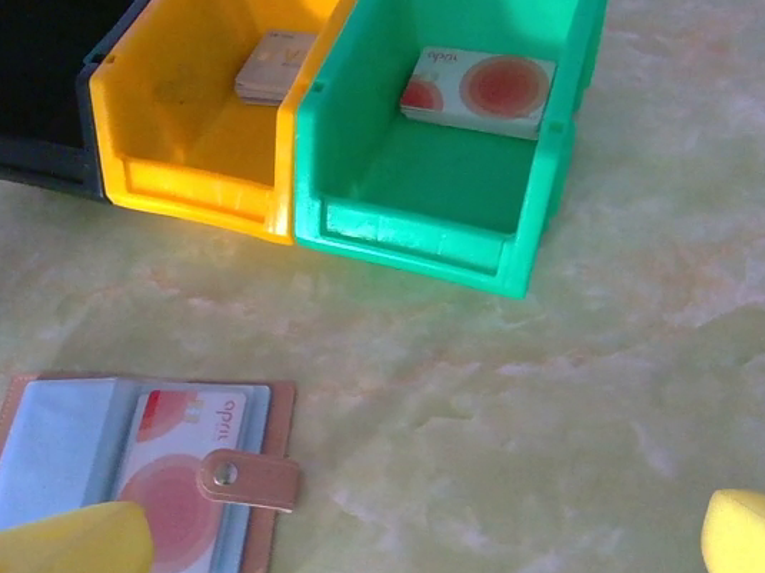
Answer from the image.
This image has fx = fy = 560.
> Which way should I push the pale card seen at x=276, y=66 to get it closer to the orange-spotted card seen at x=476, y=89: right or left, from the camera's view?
Right
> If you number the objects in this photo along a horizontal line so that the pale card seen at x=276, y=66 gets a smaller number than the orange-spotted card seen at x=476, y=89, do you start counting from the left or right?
Left
